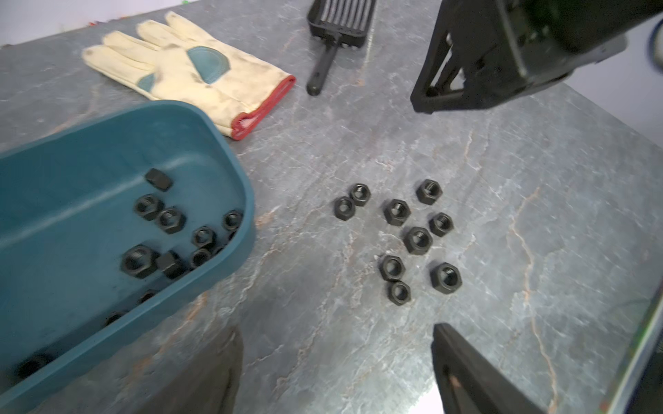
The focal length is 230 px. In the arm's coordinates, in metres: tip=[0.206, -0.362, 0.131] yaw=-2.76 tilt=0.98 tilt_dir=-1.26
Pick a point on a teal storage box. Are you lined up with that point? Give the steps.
Teal storage box: at (72, 180)
Spot straight below the gripper: (320, 339)
Error right in the picture ≈ -0.227 m
Error up in the picture ≈ 0.118 m
Picture right, in the arm's axes = (cos(yaw), sin(yaw)) = (cos(-2.76), sin(-2.76)) = (-0.928, -0.372)
Picture up, in the arm's axes = (-sin(yaw), cos(yaw)) = (0.372, -0.928)
Move = error right * picture right + error up * picture up = -0.227 * (-0.928, -0.372) + 0.118 * (0.372, -0.928) = (0.255, -0.025) m
Target = tip + move = (0.206, -0.362) + (0.255, -0.025) = (0.461, -0.387) m
Distance to move = sqrt(0.255^2 + (-0.025)^2) = 0.256 m
Lined up (within 0.02 m)? 0.256 >= 0.02, so no
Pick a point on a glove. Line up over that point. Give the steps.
Glove: at (183, 66)
Spot straight below the gripper: (320, 339)
Error right in the picture ≈ -0.184 m
Error up in the picture ≈ 0.287 m
Picture right, in the arm's axes = (cos(yaw), sin(yaw)) = (cos(-2.76), sin(-2.76)) = (-0.928, -0.372)
Picture up, in the arm's axes = (-sin(yaw), cos(yaw)) = (0.372, -0.928)
Move = error right * picture right + error up * picture up = -0.184 * (-0.928, -0.372) + 0.287 * (0.372, -0.928) = (0.278, -0.198) m
Target = tip + move = (0.206, -0.362) + (0.278, -0.198) = (0.484, -0.560) m
Distance to move = sqrt(0.278^2 + (-0.198)^2) = 0.341 m
Lined up already (within 0.02 m)? 0.341 >= 0.02, so no
